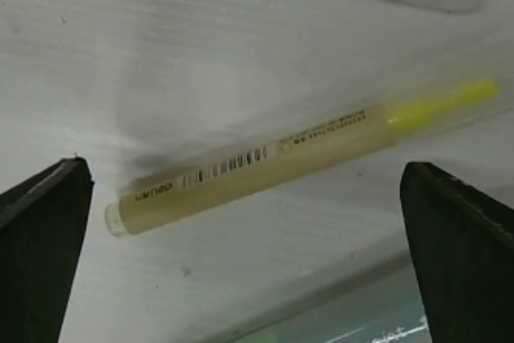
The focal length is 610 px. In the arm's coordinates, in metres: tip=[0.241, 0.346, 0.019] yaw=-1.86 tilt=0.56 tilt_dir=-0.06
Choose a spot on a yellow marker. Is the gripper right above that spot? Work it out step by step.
Yellow marker: at (270, 163)
Spot straight below the gripper: (249, 158)
Offset right in the picture ≈ 0.005 m
Offset up in the picture ≈ 0.000 m
Picture right, in the arm's axes = (cos(yaw), sin(yaw)) = (cos(-1.86), sin(-1.86)) = (-0.285, -0.958)
Picture up, in the arm's axes = (-sin(yaw), cos(yaw)) = (0.958, -0.285)
Move = offset right × picture right + offset up × picture up = 0.005 × (-0.285, -0.958) + 0.000 × (0.958, -0.285) = (-0.001, -0.005) m
Target = tip + move = (0.241, 0.346) + (-0.001, -0.005) = (0.240, 0.341) m
Length of the move = √((-0.001)² + (-0.005)²) = 0.005 m
Lined up (within 0.02 m)? 0.005 < 0.02, so yes
